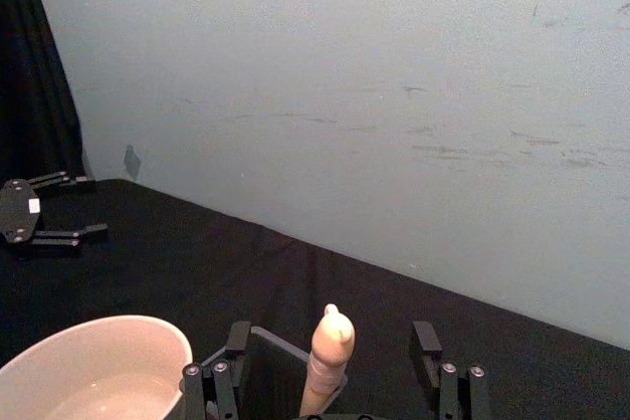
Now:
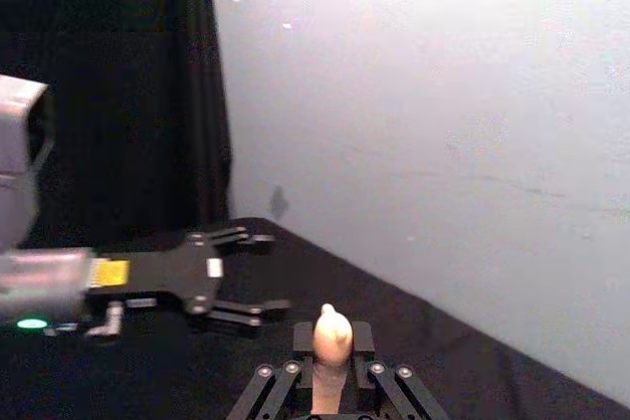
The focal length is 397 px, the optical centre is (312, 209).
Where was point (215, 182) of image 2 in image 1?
[64, 148]
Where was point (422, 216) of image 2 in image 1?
[247, 153]
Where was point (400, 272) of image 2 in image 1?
[239, 206]
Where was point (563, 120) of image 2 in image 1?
[325, 60]
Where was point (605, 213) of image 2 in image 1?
[360, 131]
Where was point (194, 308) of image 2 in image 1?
[15, 239]
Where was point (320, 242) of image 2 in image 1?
[173, 192]
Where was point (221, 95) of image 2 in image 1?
[54, 56]
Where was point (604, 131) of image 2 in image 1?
[350, 67]
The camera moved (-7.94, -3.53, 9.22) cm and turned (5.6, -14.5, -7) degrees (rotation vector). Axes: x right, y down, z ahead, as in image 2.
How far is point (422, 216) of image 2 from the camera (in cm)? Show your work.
Match in image 1: (247, 153)
Lens distortion: small
Without the rotation = (247, 153) rotated by (-5.6, 14.5, 7) degrees = (353, 191)
Shift in x = 353 - 422 = -69 px
Pixels from centre = 353 - 312 = 41 px
Depth = (focal length * move right - pixels from centre * move ahead) / shift = (397 * (-7.94) - 41 * 9.22) / (-69) = (-3152.18 - 378.02) / (-69) = -3530.2 / (-69) = 51.2 cm
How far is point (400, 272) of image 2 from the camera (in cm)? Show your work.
Match in image 1: (239, 206)
Lens distortion: small
Without the rotation = (239, 206) rotated by (-5.6, 14.5, 7) degrees = (339, 242)
Shift in x = 339 - 400 = -61 px
Pixels from centre = 339 - 312 = 27 px
Depth = (focal length * move right - pixels from centre * move ahead) / shift = (397 * (-7.94) - 27 * 9.22) / (-61) = (-3152.18 - 248.94) / (-61) = -3401.12 / (-61) = 55.8 cm
